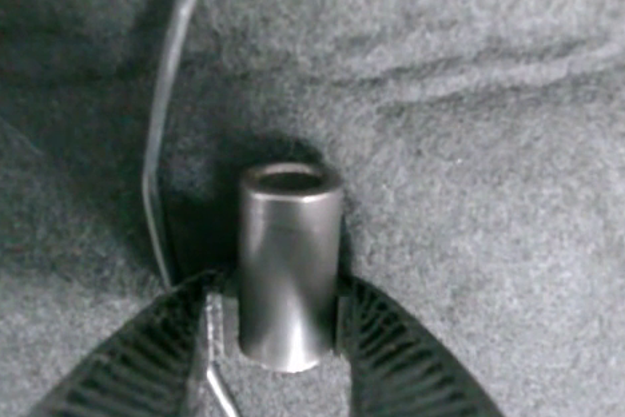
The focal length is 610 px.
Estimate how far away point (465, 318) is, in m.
0.159
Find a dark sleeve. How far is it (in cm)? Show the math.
Location: (287, 258)
Edges: (238, 267), (338, 267)
Apparent size = 338 - 238 = 100 px
Physical size ~ 2.1 cm
Depth = focal length * physical size / apparent size = 610 * 2.1 / 100 = 12.8 cm
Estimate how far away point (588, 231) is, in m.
0.151
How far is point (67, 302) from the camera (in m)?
0.158
